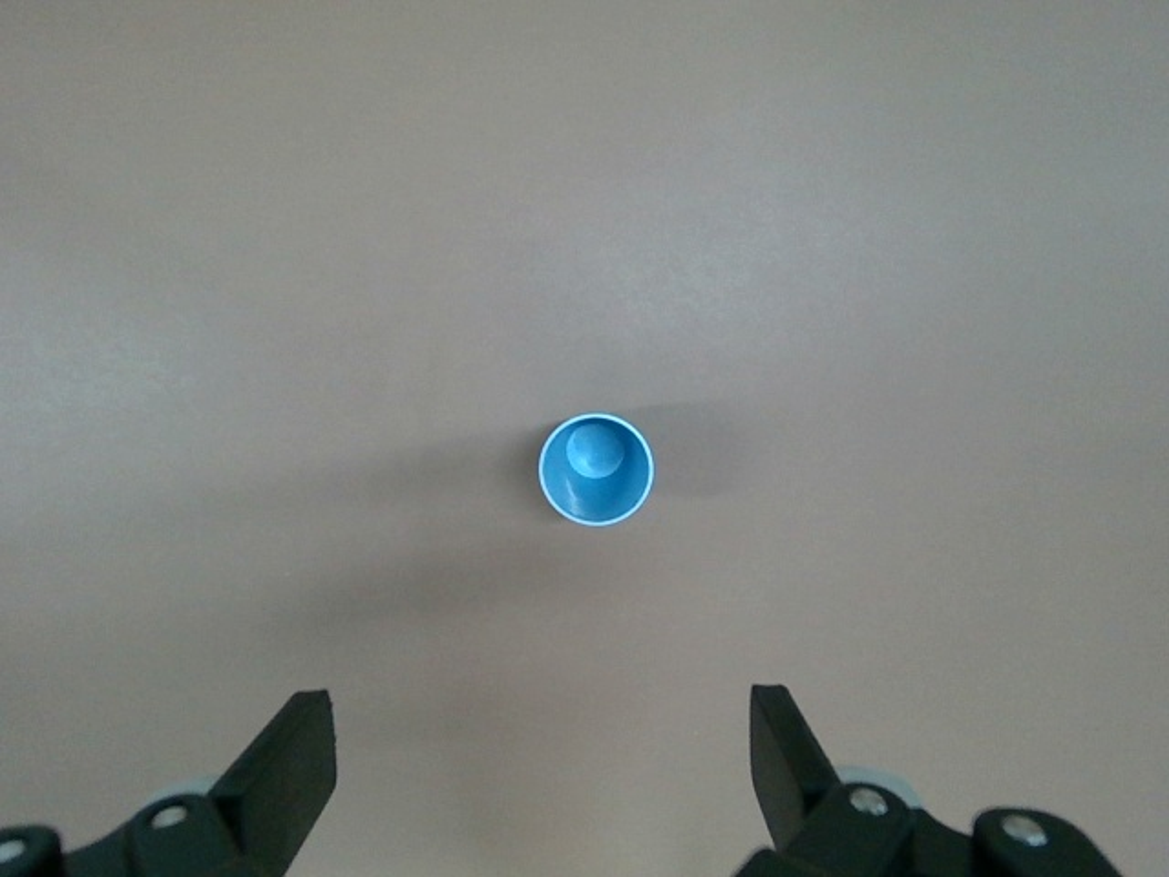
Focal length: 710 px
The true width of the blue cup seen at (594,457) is 9.1 cm.
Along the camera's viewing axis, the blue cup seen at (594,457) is 58.3 cm out.
